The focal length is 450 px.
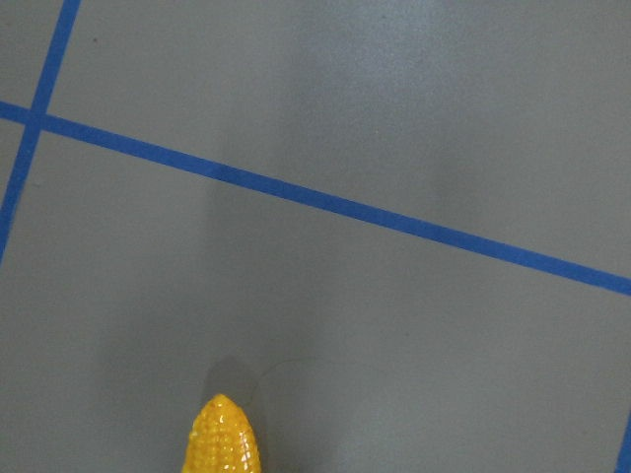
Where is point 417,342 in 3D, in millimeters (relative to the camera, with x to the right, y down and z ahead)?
(62, 65, 276)

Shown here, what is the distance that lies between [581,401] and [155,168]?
0.969 feet

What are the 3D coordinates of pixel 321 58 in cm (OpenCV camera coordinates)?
(0.4, -10.7, 27.7)

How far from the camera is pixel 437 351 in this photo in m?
0.28

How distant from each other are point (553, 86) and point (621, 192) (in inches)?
3.05

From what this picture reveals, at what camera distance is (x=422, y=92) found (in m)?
0.28

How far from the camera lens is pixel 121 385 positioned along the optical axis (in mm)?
274

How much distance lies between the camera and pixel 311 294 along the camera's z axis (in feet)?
0.90

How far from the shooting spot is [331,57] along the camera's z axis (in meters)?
0.28

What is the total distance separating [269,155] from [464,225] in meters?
0.13

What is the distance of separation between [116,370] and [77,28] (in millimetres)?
209

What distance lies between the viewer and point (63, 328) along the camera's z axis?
0.27 meters

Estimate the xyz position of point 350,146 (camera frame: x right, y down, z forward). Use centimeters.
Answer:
(2.1, -5.4, 27.6)

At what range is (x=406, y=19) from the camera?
277 mm

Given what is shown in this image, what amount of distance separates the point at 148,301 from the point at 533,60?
10.90 inches

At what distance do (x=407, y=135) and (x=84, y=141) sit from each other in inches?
7.72

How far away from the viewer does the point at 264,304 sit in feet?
0.90

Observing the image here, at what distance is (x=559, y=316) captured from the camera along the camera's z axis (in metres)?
0.28
